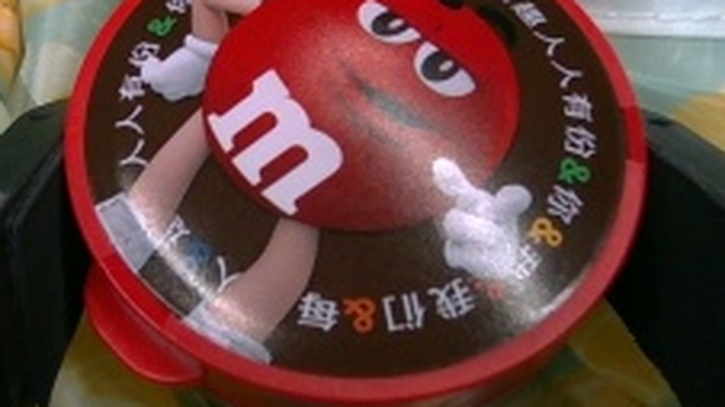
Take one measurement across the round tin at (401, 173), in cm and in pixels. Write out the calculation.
Real size ≈ 5.8 cm
Opposite edges: (68, 173), (643, 173)
Size in pixels = 643 - 68 = 575 px
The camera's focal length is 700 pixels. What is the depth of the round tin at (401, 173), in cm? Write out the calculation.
Distance from the camera = focal length × real size / size in pixels = 700 × 5.8 / 575 = 7.1 cm
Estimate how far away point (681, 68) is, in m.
0.09
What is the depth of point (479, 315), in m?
0.06
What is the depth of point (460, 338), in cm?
6.3
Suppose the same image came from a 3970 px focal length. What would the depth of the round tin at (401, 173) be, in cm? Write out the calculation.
Distance from the camera = focal length × real size / size in pixels = 3970 × 5.8 / 575 = 40.0 cm
